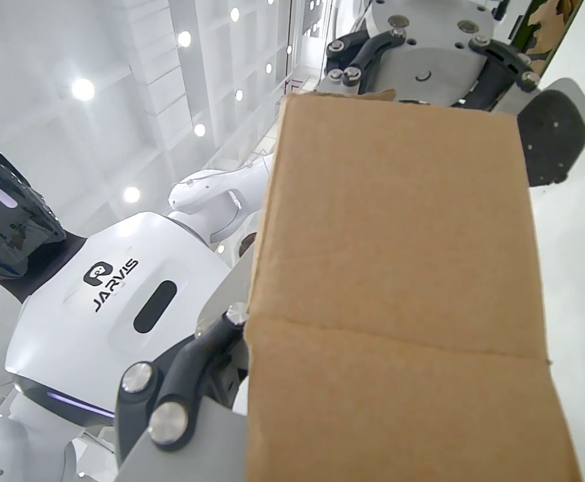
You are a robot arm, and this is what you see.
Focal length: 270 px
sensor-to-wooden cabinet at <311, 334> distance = Not in frame
lens-to-carton at <397, 291> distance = 0.06 m
sensor-to-point at <7, 133> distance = 2.75 m
distance between the point at <199, 63> and the point at <387, 350> = 5.42 m
